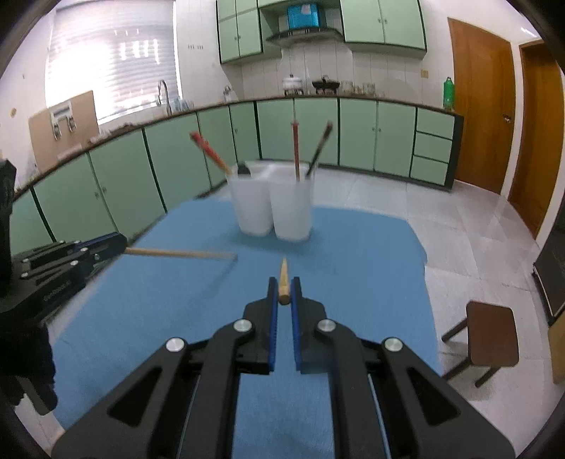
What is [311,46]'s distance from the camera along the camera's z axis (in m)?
1.85

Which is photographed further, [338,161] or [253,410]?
[338,161]

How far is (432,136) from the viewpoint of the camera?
1462 mm

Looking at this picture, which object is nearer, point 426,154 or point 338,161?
point 426,154

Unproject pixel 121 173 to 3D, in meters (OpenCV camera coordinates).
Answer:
(-1.067, -0.382, 1.090)

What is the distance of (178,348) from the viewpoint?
0.206 feet

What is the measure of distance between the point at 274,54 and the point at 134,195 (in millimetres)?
2217

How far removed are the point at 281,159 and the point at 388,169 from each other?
1.18 m

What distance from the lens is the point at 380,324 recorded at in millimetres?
240

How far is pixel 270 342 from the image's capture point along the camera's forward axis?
73mm

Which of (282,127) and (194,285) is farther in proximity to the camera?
(282,127)

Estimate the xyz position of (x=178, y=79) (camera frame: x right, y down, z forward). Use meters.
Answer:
(-1.122, -1.615, 1.682)

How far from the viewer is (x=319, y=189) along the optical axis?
5.826 feet

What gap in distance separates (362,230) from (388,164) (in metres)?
1.79

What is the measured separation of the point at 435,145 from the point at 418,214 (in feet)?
2.52

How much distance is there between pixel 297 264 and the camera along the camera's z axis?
34.5 cm

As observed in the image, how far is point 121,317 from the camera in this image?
0.26 m

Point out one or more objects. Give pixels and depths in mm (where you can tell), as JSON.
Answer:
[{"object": "cups", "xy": [274, 208], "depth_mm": 371}, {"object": "small brown stool", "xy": [491, 339]}]
